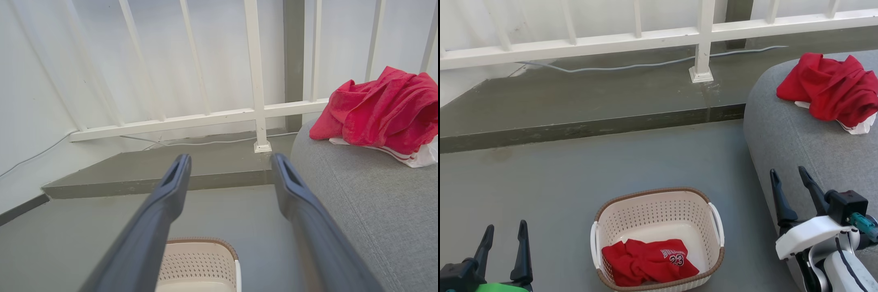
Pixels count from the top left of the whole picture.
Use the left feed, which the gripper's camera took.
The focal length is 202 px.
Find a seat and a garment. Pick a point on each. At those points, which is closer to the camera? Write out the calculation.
Seat: at (404, 214), depth ≈ 22.9 cm
Garment: at (383, 108), depth ≈ 26.7 cm
Comparison: 22.9 < 26.7
Closer to the camera: seat
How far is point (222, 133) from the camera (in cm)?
111.3
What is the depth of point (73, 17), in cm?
67.0
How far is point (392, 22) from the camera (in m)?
0.801
